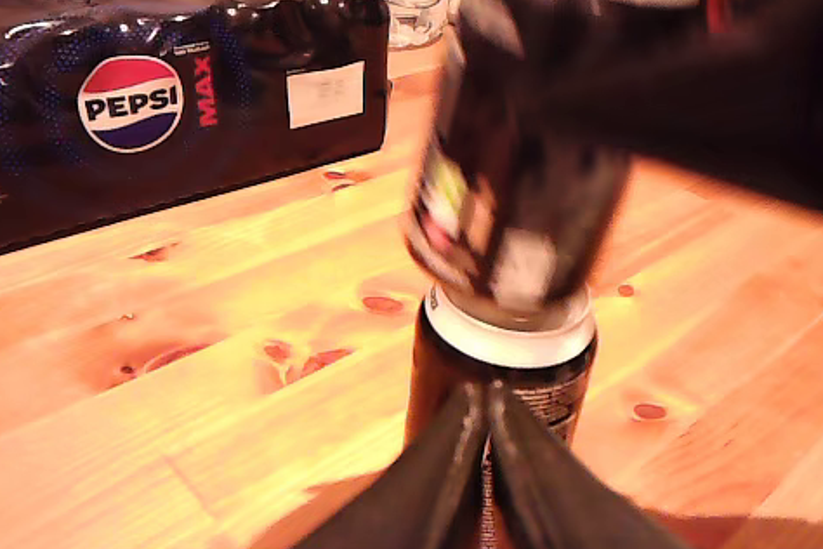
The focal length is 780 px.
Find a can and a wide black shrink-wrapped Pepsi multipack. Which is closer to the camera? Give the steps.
Can: pixel (540, 353), depth ≈ 24.5 cm
Wide black shrink-wrapped Pepsi multipack: pixel (117, 66), depth ≈ 43.3 cm
Compare the depths: 24.5 < 43.3
Answer: can
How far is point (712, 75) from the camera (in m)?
0.186
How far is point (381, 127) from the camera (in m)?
0.582
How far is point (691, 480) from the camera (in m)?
0.355
